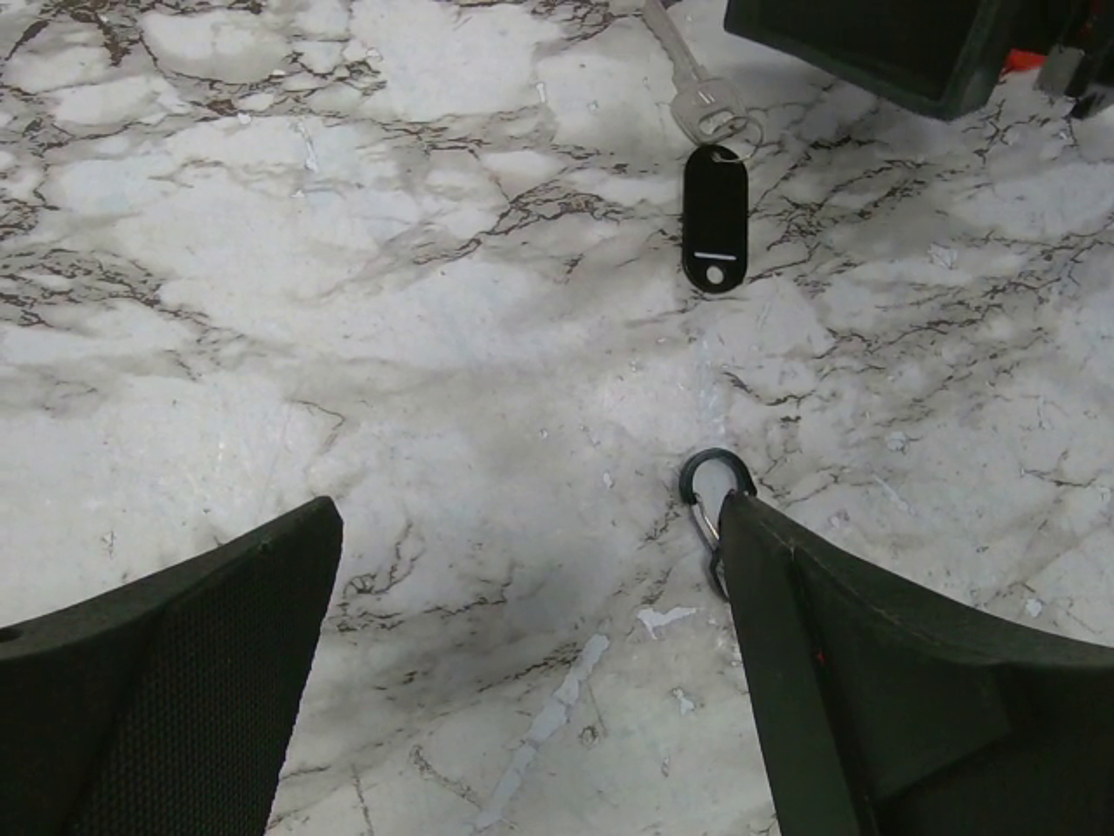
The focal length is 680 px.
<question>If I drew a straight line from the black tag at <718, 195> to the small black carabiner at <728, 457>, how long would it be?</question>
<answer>85 millimeters</answer>
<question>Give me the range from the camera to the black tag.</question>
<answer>220 millimeters</answer>
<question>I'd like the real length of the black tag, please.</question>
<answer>50 millimeters</answer>
